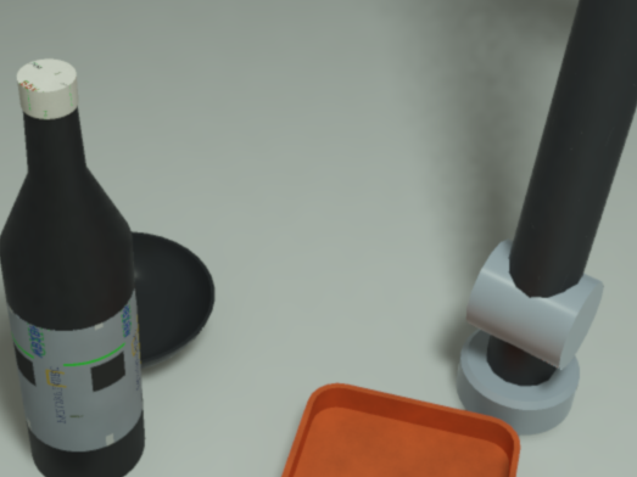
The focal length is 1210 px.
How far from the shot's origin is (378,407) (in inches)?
33.34

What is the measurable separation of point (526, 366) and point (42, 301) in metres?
0.334

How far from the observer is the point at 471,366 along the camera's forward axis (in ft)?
2.785

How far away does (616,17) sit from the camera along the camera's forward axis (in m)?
0.673

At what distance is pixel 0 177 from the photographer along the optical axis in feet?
3.383

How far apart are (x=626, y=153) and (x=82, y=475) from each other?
586mm

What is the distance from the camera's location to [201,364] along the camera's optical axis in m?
0.884

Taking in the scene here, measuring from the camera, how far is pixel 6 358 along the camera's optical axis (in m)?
0.879

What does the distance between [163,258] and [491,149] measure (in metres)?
0.336

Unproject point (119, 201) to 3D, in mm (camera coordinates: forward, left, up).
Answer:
(1016, 167, 31)

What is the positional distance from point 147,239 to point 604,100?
0.388m

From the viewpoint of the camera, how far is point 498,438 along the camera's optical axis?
0.834 metres

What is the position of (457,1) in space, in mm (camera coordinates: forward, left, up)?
(1290, -149, 254)

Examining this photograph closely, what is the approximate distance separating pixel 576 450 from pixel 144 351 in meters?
0.318

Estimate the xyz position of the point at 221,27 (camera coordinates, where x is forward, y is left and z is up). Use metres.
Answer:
(1.226, 0.099, 0.215)

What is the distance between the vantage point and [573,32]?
27.69 inches

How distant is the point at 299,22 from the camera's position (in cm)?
124.1
